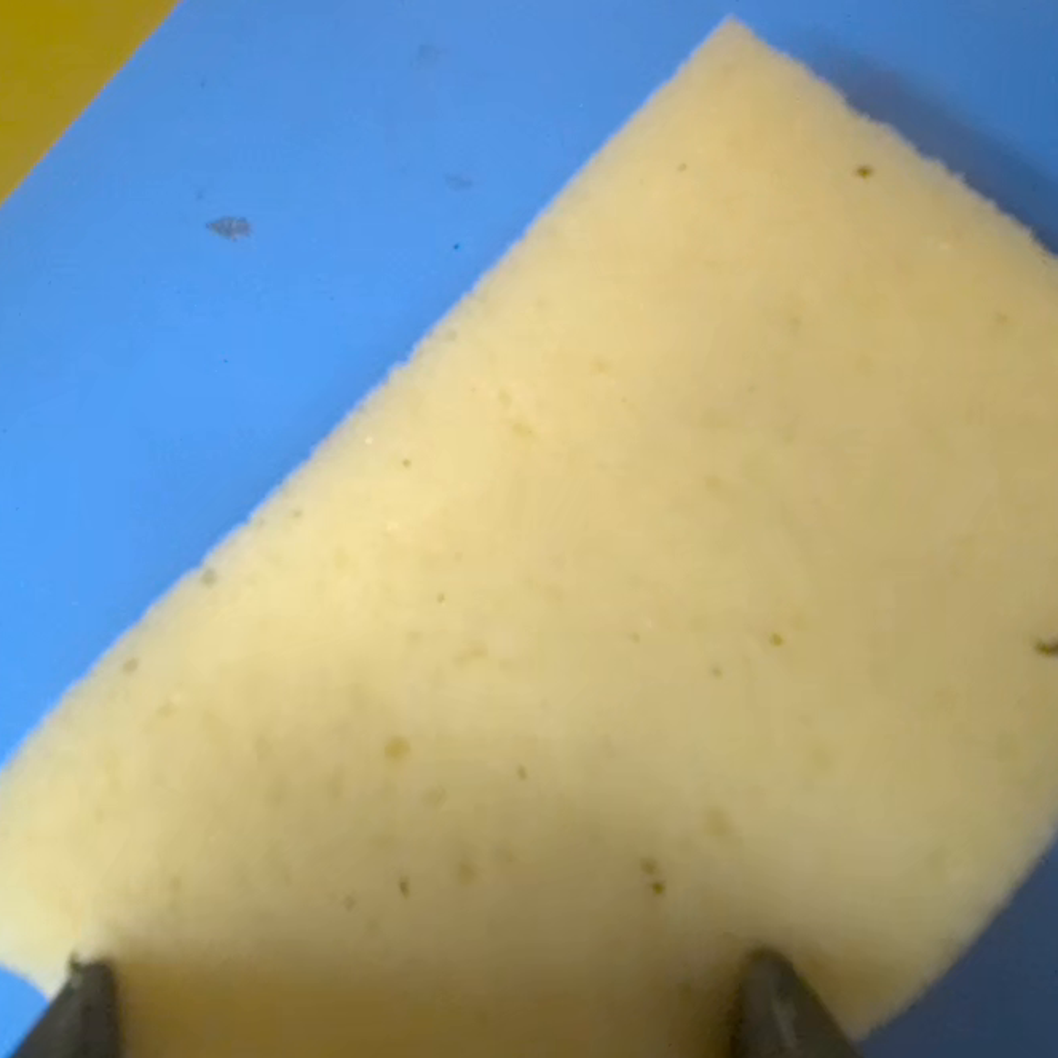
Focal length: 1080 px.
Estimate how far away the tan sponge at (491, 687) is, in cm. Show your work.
Physical span ≈ 7.0 cm
Edges: (257, 514), (914, 999)
Span in the image = √((914 − 257)² + (999 − 514)²) = 817 px
Depth = focal length × physical span ÷ span in the image = 1080 × 7.0 ÷ 817 = 9.3 cm
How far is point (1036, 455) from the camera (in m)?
0.102
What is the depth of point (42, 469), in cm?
13.8
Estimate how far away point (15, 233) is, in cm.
15.6
